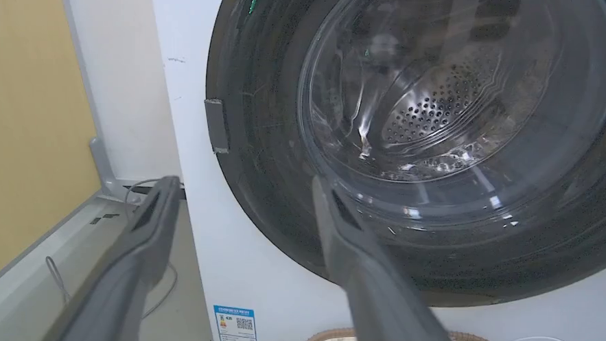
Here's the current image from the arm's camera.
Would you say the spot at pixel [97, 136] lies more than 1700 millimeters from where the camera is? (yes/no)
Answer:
No
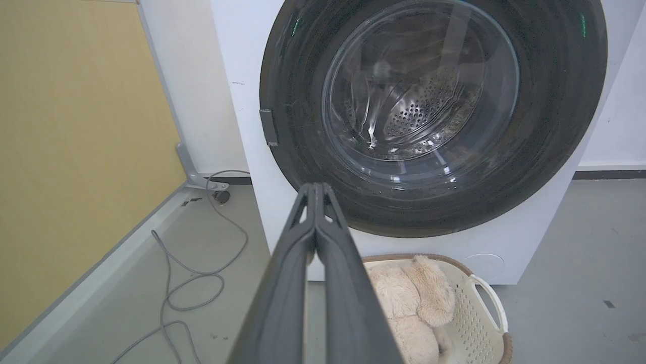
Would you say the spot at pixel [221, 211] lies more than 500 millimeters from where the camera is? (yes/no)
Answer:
Yes
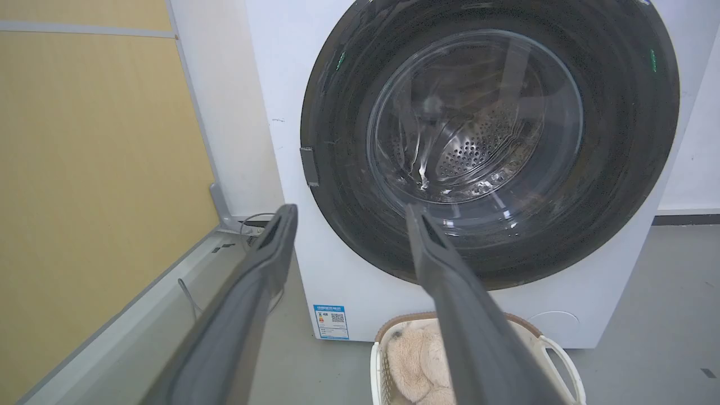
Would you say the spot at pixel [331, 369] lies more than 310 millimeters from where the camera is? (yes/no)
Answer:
Yes
